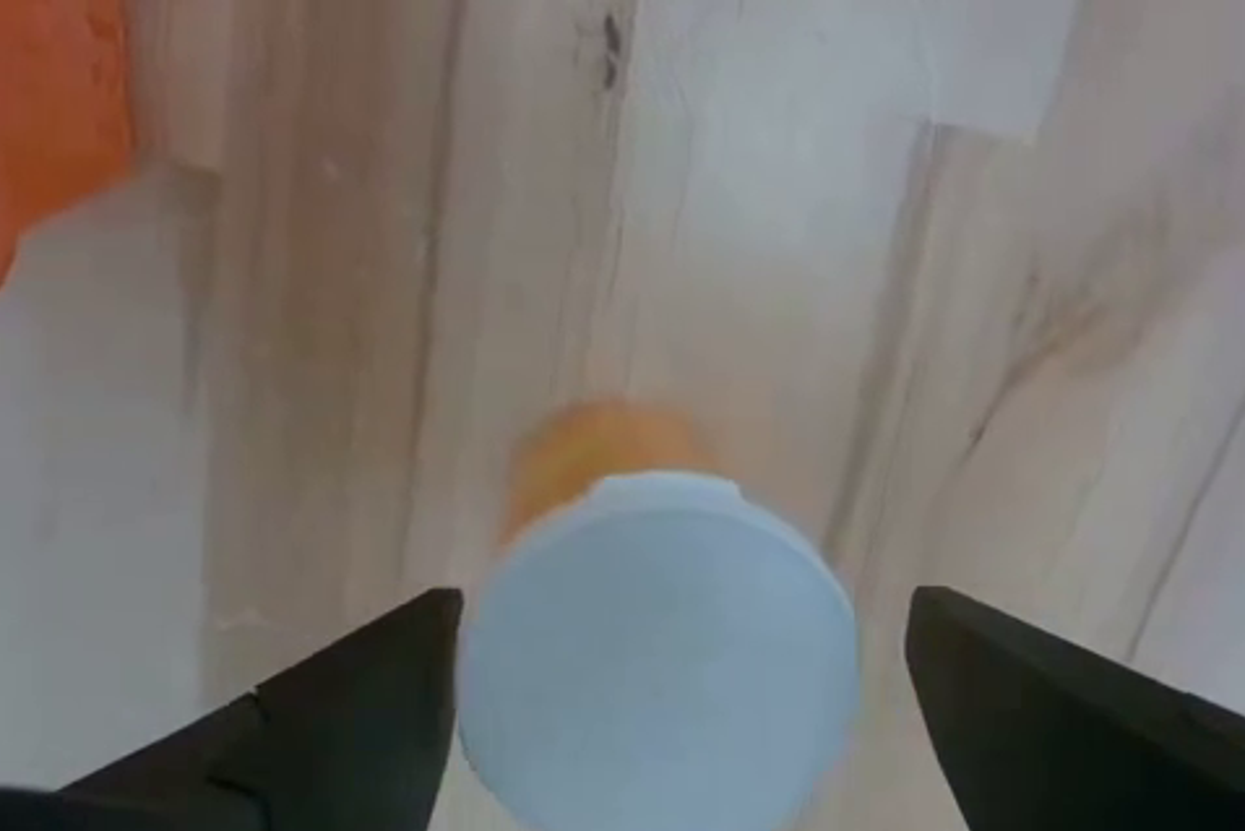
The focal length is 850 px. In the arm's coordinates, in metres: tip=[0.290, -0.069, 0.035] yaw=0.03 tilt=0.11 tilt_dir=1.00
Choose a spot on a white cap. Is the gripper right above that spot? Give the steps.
White cap: pixel (660, 642)
Spot straight below the gripper: (689, 616)
Error right in the picture: about -0.006 m
Error up in the picture: about 0.006 m, after correcting for the viewing angle (in raw pixels, the point is below the landing spot)
Picture right, in the arm's axes = (cos(yaw), sin(yaw)) = (cos(0.03), sin(0.03)) = (1.000, 0.030)
Picture up, in the arm's axes = (-sin(yaw), cos(yaw)) = (-0.030, 1.000)
Move = error right * picture right + error up * picture up = -0.006 * (1.000, 0.030) + 0.006 * (-0.030, 1.000) = (-0.006, 0.006) m
Target = tip + move = (0.290, -0.069) + (-0.006, 0.006) = (0.284, -0.063) m
Length of the move = sqrt((-0.006)^2 + 0.006^2) = 0.008 m
Lined up (within 0.02 m)? 0.008 < 0.02, so yes
